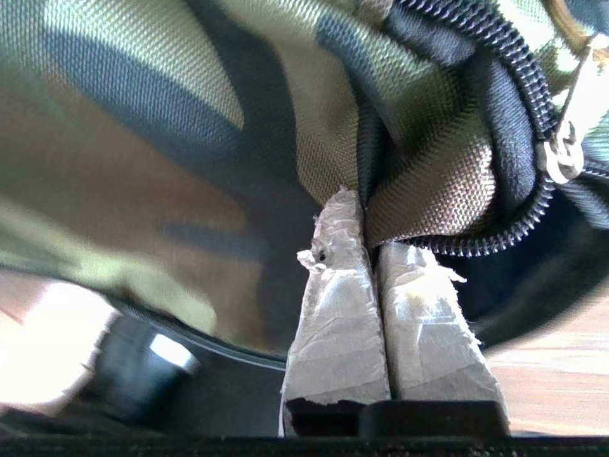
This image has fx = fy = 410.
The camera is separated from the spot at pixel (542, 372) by 45.8 cm.
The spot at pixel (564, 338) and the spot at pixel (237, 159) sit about 37.2 cm from each other.
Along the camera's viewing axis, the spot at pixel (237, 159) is 27.3 cm out.
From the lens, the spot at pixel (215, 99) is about 23.8 cm away.
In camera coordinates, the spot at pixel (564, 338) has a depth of 40.1 cm.
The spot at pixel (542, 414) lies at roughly 53.9 cm from the camera.
